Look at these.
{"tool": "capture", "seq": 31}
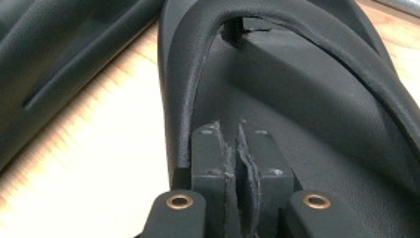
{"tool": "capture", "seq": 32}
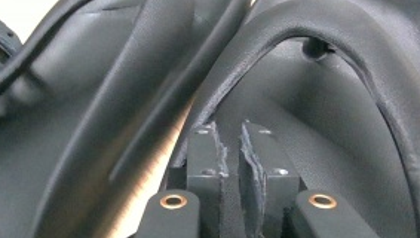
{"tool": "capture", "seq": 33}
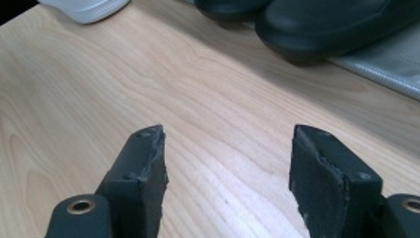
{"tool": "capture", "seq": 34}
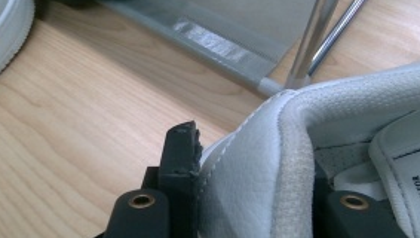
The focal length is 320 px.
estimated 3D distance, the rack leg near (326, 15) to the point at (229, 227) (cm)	13
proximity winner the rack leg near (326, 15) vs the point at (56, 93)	rack leg near (326, 15)
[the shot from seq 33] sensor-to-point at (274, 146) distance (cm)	22
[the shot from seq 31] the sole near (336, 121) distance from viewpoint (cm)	15
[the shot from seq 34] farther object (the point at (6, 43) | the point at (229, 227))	point at (6, 43)
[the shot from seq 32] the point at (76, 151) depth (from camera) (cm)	15
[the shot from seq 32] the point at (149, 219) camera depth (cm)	7
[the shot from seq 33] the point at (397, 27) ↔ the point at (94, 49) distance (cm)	29
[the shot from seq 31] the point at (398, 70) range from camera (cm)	17
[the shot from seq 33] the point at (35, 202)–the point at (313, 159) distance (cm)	22
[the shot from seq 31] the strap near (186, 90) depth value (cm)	13
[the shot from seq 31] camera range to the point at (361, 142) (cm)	14
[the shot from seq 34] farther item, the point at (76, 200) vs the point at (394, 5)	point at (394, 5)
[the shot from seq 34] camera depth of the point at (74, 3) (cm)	29
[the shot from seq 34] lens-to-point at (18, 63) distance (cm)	26
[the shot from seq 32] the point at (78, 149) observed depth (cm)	15
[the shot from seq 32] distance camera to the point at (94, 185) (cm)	15
